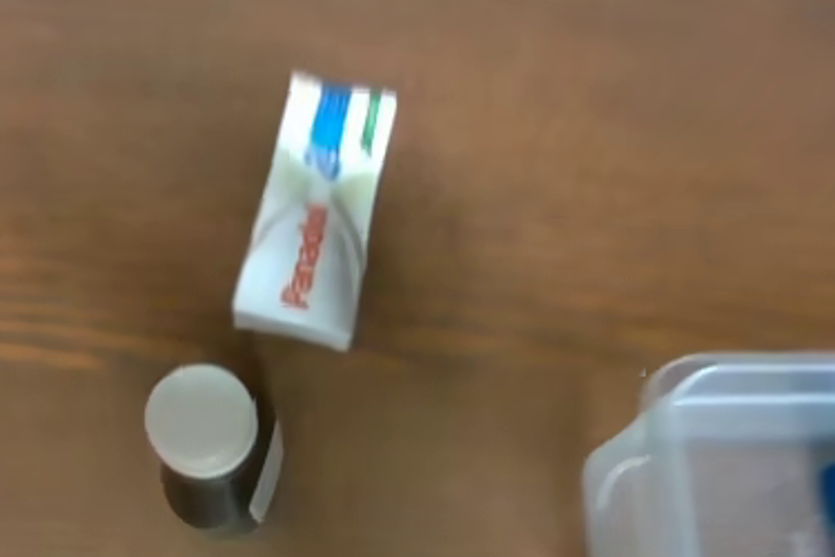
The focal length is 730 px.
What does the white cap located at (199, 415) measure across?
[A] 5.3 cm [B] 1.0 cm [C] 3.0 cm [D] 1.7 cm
C
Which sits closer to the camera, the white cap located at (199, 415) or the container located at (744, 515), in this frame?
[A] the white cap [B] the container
A
